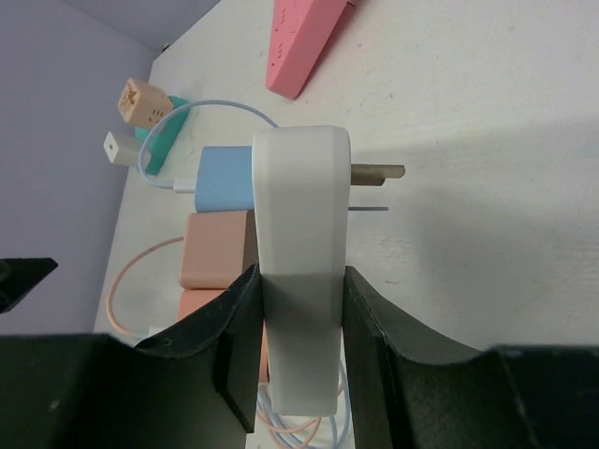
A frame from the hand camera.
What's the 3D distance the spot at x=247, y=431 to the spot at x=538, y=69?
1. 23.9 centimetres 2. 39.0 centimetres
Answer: 1. 23.9 centimetres
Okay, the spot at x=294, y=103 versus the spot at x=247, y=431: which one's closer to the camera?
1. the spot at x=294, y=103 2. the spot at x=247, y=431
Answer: 2. the spot at x=247, y=431
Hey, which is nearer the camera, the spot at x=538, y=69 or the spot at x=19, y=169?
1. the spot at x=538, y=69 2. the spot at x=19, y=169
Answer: 1. the spot at x=538, y=69
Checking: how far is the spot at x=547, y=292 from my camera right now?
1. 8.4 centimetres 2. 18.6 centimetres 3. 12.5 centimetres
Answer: 2. 18.6 centimetres
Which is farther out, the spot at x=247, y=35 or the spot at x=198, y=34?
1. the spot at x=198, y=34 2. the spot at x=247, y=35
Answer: 1. the spot at x=198, y=34
